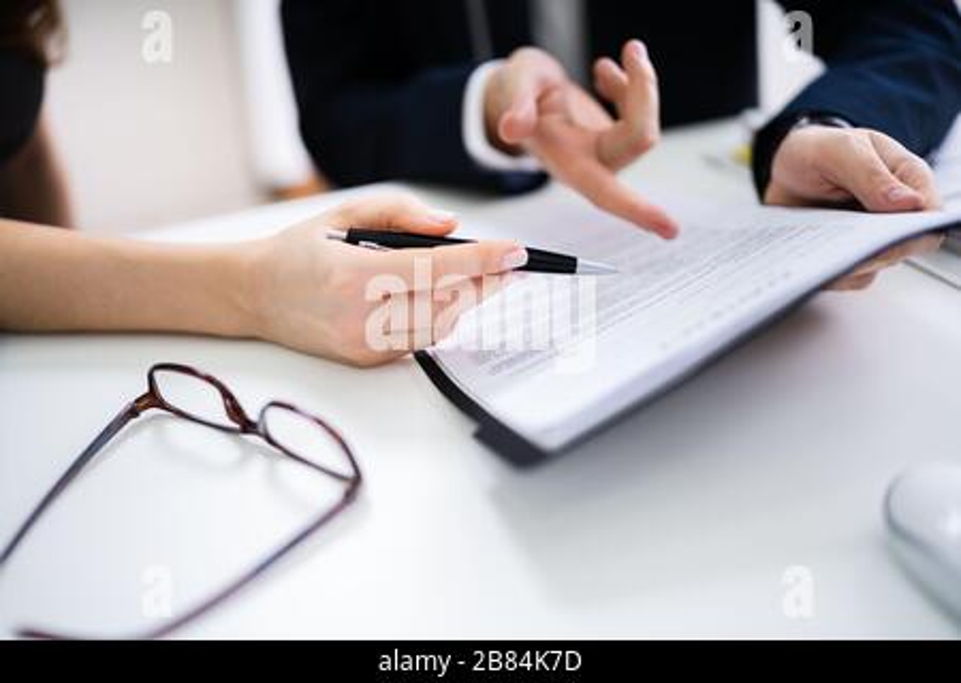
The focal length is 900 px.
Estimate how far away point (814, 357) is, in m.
0.455
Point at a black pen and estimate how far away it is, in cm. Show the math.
Pixel: (445, 242)
Edge pixels: (327, 233), (616, 272)
Size in pixels = √((616 − 327)² + (272 − 233)²) = 292 px
Physical size ≈ 14.6 cm
Depth = focal length × physical size ÷ size in pixels = 900 × 14.6 ÷ 292 = 45.0 cm
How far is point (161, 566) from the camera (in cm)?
37.1
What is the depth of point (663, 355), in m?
0.371
